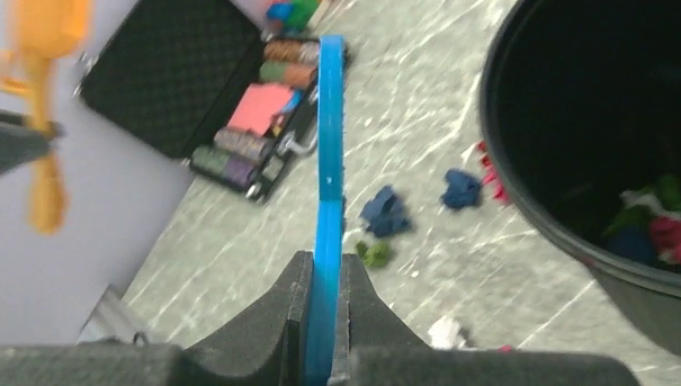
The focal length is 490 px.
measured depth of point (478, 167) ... 23 inches
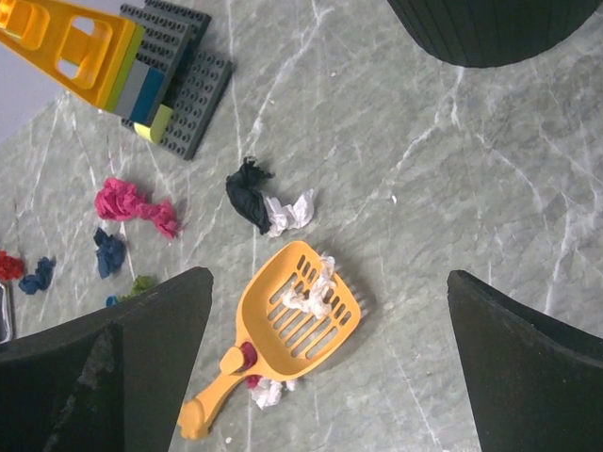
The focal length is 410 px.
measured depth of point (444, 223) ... 13 inches
